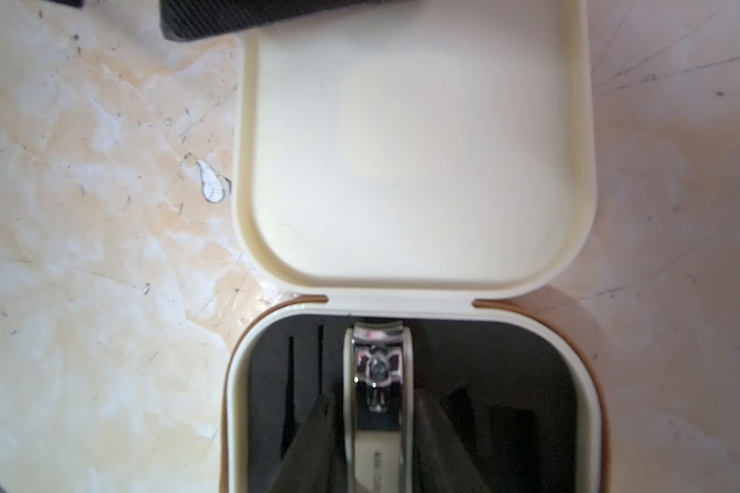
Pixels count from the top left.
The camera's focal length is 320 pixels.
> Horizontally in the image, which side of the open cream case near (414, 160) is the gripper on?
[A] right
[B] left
[B]
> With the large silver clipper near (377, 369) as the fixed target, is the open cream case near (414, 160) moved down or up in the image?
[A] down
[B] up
[A]
